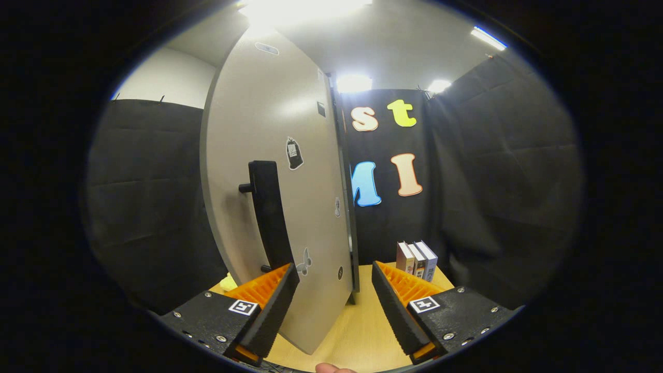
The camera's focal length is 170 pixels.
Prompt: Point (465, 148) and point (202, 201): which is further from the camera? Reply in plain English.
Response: That's point (202, 201).

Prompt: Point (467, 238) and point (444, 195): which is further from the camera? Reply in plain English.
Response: That's point (444, 195).

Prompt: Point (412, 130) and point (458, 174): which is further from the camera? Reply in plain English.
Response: That's point (412, 130).

